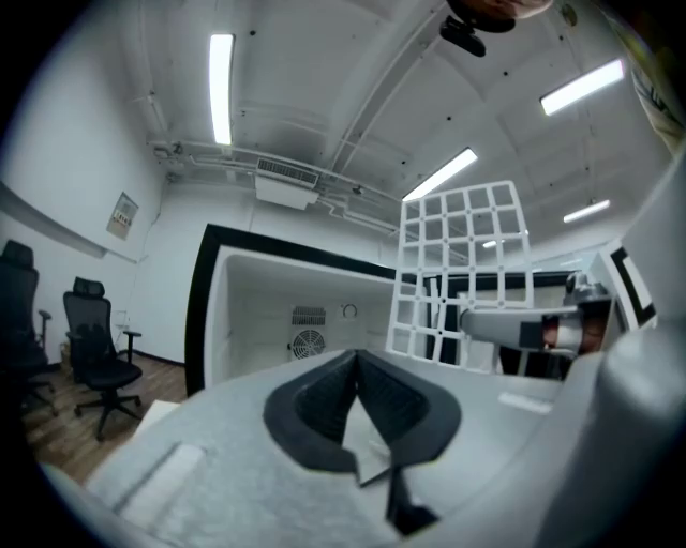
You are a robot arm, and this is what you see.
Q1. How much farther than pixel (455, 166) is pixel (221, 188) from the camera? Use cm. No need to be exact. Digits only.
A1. 70

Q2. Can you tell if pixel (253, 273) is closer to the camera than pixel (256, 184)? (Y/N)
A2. Y

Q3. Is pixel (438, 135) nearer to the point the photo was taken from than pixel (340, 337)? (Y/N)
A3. N

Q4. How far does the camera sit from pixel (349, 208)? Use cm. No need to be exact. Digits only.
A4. 288

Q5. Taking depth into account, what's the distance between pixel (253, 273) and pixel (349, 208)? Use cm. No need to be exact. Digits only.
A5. 293

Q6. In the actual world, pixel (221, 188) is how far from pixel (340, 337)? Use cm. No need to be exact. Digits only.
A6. 331

